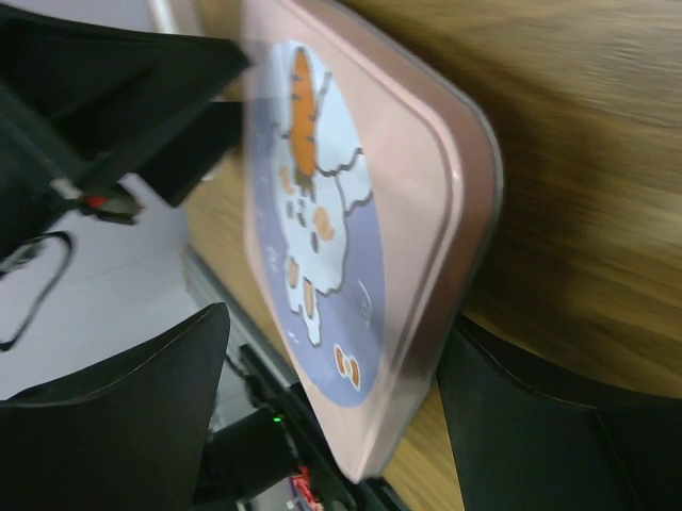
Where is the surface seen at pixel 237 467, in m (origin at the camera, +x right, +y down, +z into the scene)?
(-0.085, 0.167, 0.330)

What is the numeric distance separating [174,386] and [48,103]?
127 millimetres

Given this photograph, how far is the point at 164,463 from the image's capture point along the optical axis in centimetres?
9.7

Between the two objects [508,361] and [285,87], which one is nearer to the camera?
[508,361]

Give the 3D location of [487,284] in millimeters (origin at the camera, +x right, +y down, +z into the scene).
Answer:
(51, 10, 148)

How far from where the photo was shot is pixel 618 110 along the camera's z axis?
9.8 centimetres

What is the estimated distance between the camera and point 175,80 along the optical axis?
0.167 metres

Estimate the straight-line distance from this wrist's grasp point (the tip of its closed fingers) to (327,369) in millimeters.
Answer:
58

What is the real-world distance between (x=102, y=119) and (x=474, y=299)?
0.518 ft

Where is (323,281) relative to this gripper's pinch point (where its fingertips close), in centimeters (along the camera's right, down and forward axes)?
(-0.3, -0.9, 3.1)

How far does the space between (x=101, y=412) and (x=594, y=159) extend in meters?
0.123

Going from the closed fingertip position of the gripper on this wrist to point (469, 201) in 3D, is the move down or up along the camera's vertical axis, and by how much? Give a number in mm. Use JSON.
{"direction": "up", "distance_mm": 33}

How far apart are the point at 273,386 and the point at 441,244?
31.5 centimetres

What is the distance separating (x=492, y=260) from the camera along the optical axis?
14.2 centimetres

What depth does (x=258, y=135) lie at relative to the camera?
0.730 feet

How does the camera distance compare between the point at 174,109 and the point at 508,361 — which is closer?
the point at 508,361

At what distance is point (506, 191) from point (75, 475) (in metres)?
0.126

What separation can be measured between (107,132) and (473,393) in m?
0.160

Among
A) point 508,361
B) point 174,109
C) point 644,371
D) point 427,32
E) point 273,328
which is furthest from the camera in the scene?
point 273,328

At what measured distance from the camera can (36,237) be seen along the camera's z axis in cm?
19.7

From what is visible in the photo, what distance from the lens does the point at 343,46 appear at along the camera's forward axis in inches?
4.98

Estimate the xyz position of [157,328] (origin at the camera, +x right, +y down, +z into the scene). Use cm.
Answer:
(-26.1, 9.9, 58.2)

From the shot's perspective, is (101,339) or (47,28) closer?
(47,28)

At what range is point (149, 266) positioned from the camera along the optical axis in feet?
1.754

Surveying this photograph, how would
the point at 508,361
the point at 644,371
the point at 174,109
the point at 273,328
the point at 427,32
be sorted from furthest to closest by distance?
the point at 273,328 → the point at 174,109 → the point at 427,32 → the point at 644,371 → the point at 508,361

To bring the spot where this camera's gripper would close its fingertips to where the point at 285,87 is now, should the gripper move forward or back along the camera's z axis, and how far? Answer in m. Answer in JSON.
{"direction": "forward", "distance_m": 0.026}

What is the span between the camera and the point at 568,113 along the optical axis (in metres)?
0.108
